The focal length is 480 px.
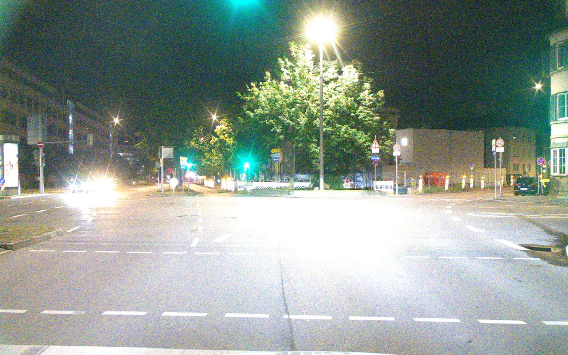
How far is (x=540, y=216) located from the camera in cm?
1716

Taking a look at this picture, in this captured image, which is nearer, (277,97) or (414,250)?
(414,250)

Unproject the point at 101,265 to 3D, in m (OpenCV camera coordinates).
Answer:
(-3.28, 1.52, 8.36)

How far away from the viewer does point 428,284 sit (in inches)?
275

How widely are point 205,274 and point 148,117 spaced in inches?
2069

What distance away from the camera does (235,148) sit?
56.1m

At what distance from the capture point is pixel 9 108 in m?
74.3

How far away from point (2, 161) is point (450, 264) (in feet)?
122

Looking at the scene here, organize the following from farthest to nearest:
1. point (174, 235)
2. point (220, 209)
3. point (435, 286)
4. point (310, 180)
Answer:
1. point (310, 180)
2. point (220, 209)
3. point (174, 235)
4. point (435, 286)

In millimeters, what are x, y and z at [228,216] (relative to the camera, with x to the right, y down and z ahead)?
(-2334, 1555, 18468)

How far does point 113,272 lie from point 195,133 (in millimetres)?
51484

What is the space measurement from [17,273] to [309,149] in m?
33.5

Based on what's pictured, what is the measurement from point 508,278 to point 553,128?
26.5 meters

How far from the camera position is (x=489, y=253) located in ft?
31.7

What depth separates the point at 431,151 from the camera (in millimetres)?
75168

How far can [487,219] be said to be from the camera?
16.5 meters

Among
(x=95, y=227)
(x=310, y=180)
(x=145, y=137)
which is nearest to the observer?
(x=95, y=227)

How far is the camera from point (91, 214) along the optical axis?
20217 mm

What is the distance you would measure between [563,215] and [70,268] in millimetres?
16458

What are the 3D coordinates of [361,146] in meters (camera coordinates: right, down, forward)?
(6.43, -2.41, 42.47)

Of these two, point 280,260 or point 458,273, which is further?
point 280,260

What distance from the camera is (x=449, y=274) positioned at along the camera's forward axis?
25.0 feet

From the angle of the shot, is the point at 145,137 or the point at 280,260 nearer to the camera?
the point at 280,260
